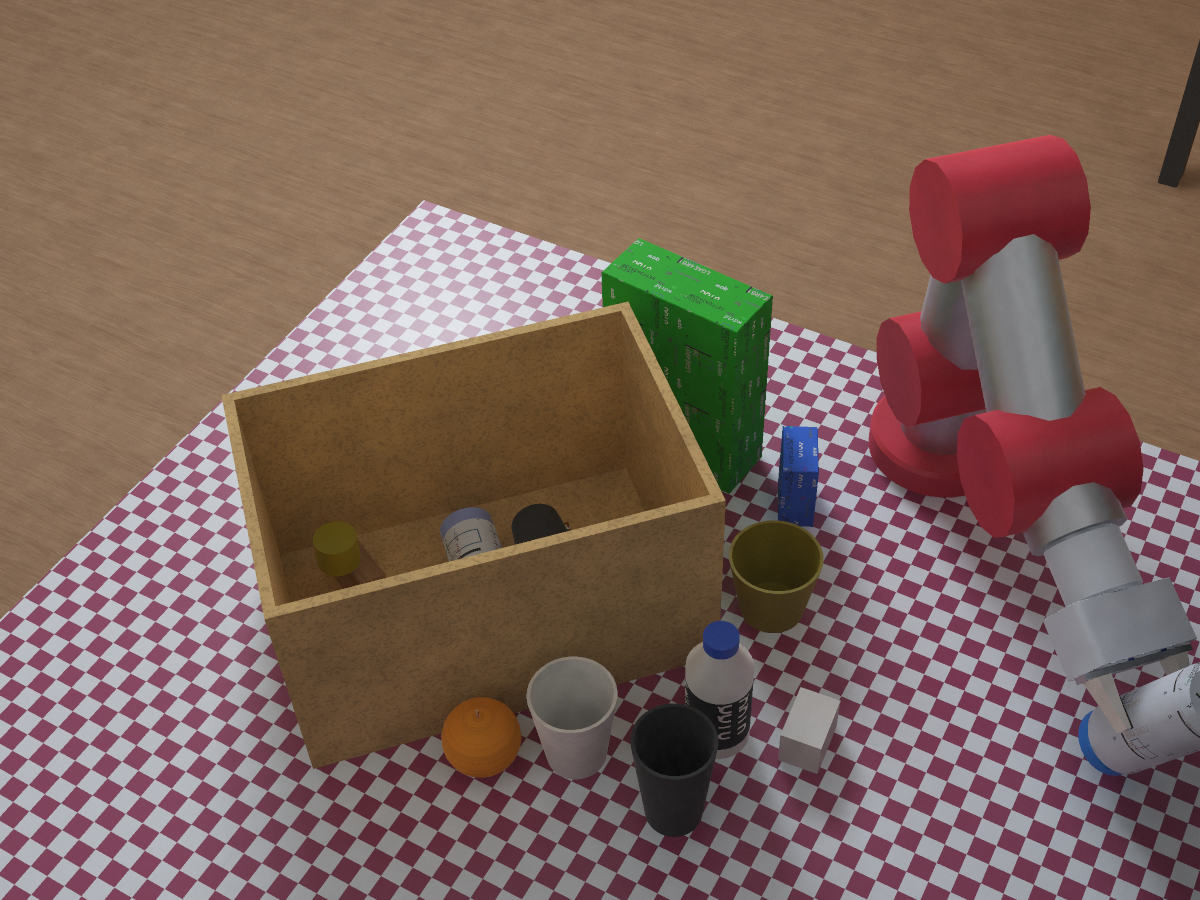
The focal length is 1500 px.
Let me know the depth of the box located at column 702, row 348. [feet] Return JSON.
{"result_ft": 5}
Which lies at the greater depth: point column 862, row 336 or point column 1012, row 641? Return JSON.
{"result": "point column 862, row 336"}
What's the range from the camera to point column 582, row 700 (feet)? Return JSON.
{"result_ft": 4}
how about the cylinder located at column 336, row 548, is it farther than 11 ft from the camera
Return JSON.
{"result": false}
Please tell me the depth of point column 136, row 690 as seen from the camera. [feet] Return JSON.
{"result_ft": 5}
Give me the range from the camera to the cup located at column 573, row 707. [feet] Return JSON.
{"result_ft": 4}
How far is point column 470, row 539 from me, looking through this camera (feet)? Return JSON.
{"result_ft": 5}
